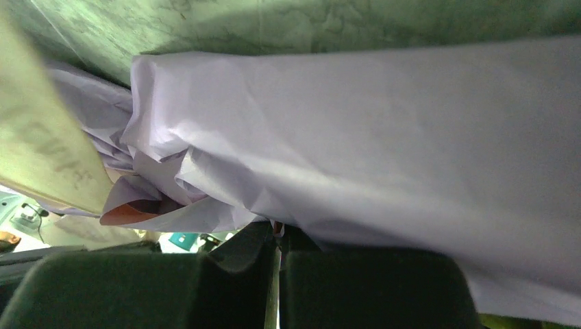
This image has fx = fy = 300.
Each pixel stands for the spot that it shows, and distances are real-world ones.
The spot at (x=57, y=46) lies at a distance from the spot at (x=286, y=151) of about 12.8 centimetres.
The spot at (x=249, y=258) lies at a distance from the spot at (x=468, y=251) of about 4.7 centimetres.
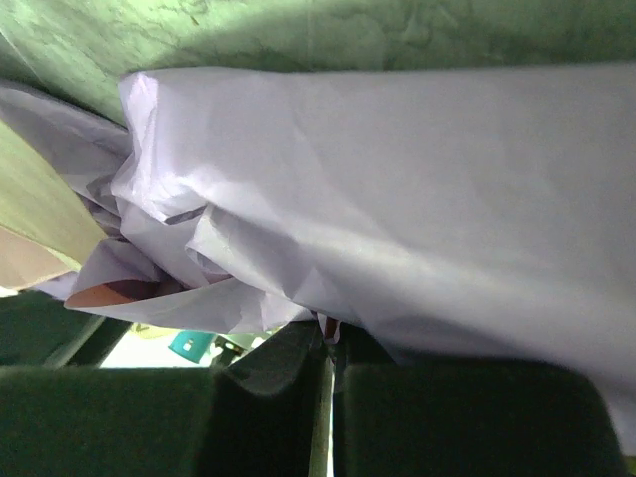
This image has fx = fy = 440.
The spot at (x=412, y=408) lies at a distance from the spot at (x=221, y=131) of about 6.5 centimetres.
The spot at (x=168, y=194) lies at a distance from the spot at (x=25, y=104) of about 7.1 centimetres.
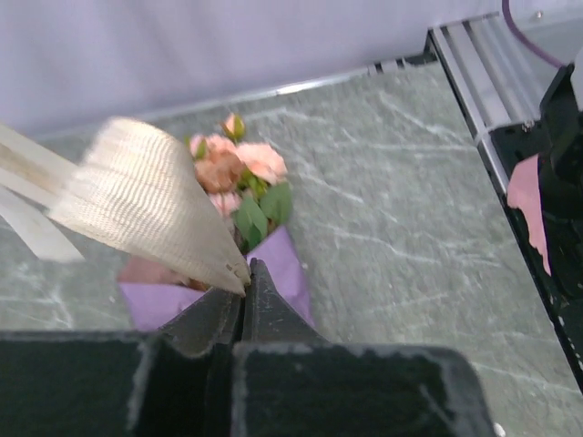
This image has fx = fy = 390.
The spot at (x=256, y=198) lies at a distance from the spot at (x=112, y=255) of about 19.4 centimetres.
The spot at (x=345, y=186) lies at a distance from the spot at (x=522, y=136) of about 20.2 centimetres.
